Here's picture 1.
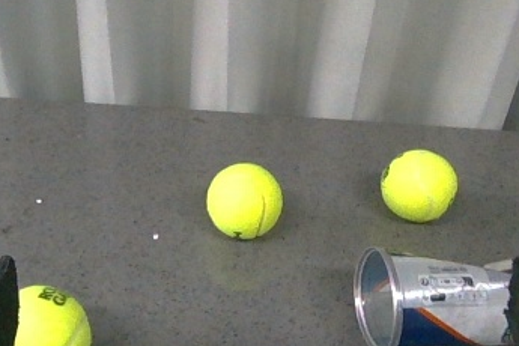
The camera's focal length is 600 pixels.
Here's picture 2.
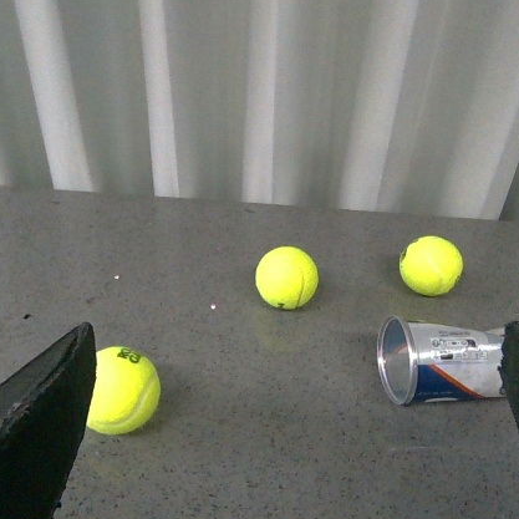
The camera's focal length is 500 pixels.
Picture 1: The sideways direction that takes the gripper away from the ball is right.
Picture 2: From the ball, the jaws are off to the right as seen in the photo.
